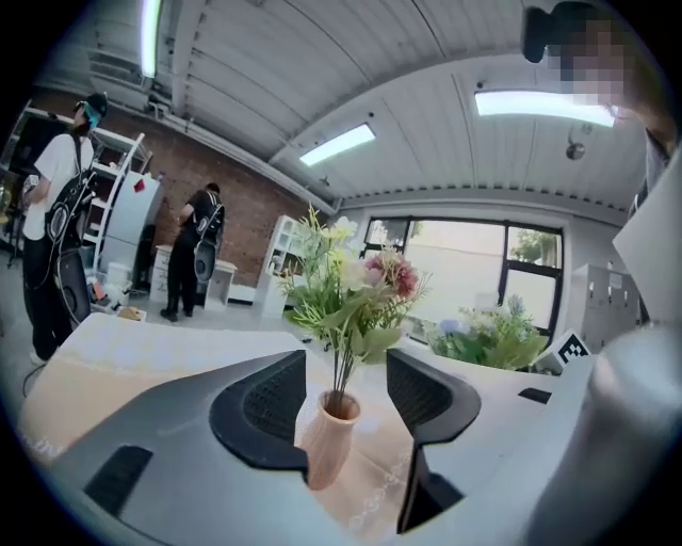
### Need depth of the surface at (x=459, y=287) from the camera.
2249 mm

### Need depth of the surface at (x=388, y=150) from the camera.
1878 mm

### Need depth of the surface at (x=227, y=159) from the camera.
2160 mm

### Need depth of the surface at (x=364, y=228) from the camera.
3480 mm

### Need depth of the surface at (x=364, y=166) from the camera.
2366 mm

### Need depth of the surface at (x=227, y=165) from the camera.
2200 mm

